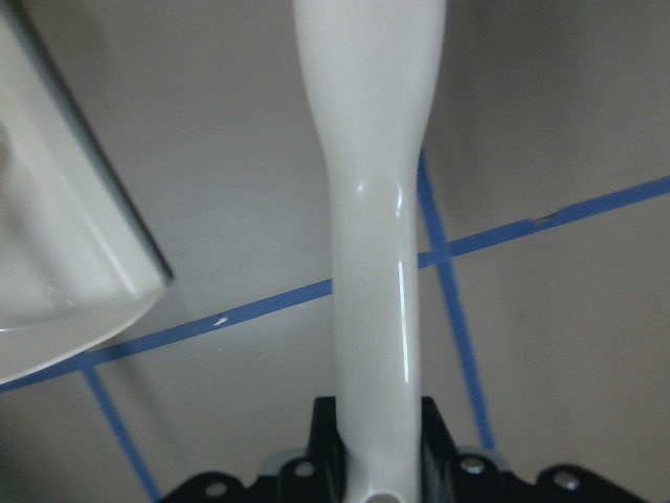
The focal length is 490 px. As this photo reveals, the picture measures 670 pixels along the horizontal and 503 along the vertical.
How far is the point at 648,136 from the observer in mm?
265

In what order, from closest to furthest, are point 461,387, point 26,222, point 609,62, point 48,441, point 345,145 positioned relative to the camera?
point 345,145, point 609,62, point 26,222, point 461,387, point 48,441

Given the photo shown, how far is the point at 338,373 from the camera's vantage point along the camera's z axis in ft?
0.429

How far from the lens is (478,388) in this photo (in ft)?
1.047

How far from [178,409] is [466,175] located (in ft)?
0.789

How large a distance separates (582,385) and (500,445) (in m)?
0.069

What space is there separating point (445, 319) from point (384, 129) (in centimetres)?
20.3

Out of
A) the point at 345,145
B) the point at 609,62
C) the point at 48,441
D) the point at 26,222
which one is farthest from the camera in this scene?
the point at 48,441

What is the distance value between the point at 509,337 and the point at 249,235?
174 millimetres

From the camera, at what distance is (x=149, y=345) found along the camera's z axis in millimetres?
313

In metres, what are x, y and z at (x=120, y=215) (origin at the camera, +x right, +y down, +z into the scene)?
(-0.125, -0.022, 0.281)

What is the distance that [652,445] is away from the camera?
0.332 metres

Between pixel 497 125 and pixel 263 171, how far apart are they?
5.17 inches

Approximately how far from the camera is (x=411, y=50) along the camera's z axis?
120 mm

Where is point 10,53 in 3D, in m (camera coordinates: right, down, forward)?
(-0.170, -0.104, 0.252)

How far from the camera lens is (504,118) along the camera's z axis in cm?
26.3

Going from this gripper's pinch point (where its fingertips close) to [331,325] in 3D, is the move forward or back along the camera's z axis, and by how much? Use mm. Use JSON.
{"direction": "forward", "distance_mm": 146}

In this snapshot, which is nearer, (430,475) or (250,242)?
(430,475)

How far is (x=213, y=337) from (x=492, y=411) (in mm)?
191

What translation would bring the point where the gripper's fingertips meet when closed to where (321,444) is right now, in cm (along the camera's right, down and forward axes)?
(-1.6, -0.7, -3.3)

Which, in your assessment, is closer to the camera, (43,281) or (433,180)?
(433,180)

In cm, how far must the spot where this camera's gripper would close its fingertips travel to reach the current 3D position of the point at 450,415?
18.5

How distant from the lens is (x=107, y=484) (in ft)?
1.155

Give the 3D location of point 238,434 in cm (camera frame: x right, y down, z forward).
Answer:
(-6.8, 12.5, 33.5)

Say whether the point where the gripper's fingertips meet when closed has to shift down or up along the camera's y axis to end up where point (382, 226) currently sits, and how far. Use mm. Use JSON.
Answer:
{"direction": "up", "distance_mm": 64}

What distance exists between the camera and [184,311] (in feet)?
0.999

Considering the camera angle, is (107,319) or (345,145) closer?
(345,145)
